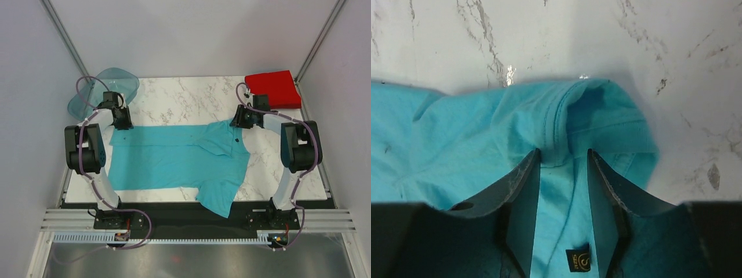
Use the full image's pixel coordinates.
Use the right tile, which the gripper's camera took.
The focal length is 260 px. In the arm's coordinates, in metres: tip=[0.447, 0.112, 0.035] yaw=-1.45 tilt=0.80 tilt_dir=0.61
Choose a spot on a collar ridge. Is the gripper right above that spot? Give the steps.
Collar ridge: pixel (555, 142)
Going straight down, the gripper lands at: (565, 156)
Error right in the image: about -0.005 m
Error up in the image: about 0.009 m
Image right, in the arm's axes = (cos(yaw), sin(yaw)) = (cos(-1.45), sin(-1.45)) = (0.121, -0.993)
Image up, in the arm's axes = (-sin(yaw), cos(yaw)) = (0.993, 0.121)
Move = error right * image right + error up * image up = -0.005 * (0.121, -0.993) + 0.009 * (0.993, 0.121) = (0.008, 0.006) m
New position = tip + move = (0.447, 0.112) + (0.008, 0.006) = (0.455, 0.118) m
Length of the move = sqrt(0.008^2 + 0.006^2) = 0.010 m
Lined up (within 0.02 m)? 0.010 < 0.02, so yes
